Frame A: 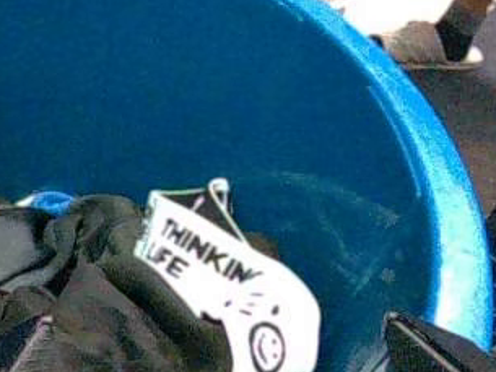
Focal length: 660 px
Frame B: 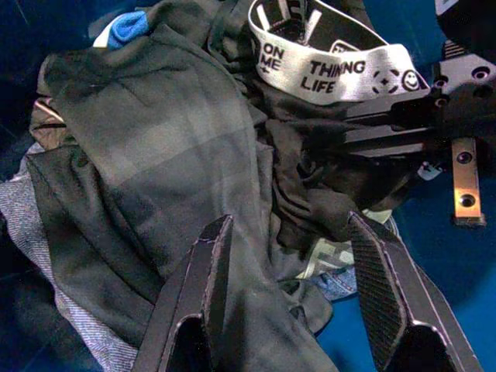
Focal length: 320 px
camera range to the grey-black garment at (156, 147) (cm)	15.6
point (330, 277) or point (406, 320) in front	point (406, 320)
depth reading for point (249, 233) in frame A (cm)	26.8
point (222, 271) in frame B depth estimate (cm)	8.8
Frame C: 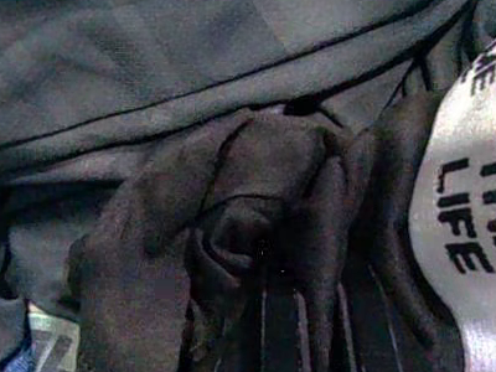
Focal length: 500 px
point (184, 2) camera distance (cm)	11.3
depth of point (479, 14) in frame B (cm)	10.7
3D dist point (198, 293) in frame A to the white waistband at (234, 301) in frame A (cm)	2.2
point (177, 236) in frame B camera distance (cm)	14.4
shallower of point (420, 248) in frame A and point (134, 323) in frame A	point (420, 248) in frame A
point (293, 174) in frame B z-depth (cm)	19.8
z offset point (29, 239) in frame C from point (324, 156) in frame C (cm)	2.6
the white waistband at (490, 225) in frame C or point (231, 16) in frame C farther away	point (231, 16) in frame C
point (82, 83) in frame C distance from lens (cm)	11.4
